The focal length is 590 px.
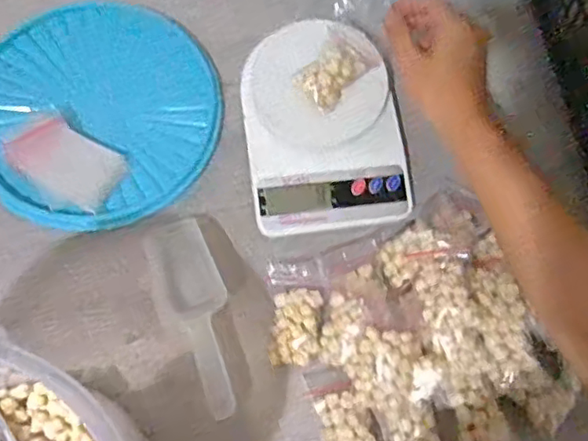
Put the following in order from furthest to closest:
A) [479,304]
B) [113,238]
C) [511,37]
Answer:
1. [511,37]
2. [113,238]
3. [479,304]

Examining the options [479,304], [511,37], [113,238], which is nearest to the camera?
[479,304]

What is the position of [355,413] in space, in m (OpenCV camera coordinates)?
(0.045, 0.141, 0.435)

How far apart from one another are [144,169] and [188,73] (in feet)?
0.31

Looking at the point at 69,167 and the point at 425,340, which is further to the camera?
the point at 69,167

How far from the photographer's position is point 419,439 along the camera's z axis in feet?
1.43

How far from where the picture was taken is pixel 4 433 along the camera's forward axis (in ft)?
1.38

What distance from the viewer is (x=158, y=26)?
0.52 m

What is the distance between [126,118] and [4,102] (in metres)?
0.10

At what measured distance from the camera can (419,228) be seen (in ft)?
1.55

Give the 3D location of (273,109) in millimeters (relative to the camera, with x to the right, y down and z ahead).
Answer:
(-17, -92, 487)

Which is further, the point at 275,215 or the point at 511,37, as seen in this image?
the point at 511,37

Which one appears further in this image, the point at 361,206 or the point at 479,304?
the point at 361,206

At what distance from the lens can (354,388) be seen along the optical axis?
43.5 centimetres

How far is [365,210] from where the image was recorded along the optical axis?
0.49 metres

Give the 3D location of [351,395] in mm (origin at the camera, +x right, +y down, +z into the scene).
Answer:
(42, 129, 435)

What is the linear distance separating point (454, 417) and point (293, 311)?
0.14 m

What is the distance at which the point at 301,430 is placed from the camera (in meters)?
0.46

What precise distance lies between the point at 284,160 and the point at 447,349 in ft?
0.63

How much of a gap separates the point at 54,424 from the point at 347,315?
0.749 feet

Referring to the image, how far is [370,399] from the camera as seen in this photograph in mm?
431

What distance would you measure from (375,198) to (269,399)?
18.1 cm

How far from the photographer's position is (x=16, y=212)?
474 millimetres
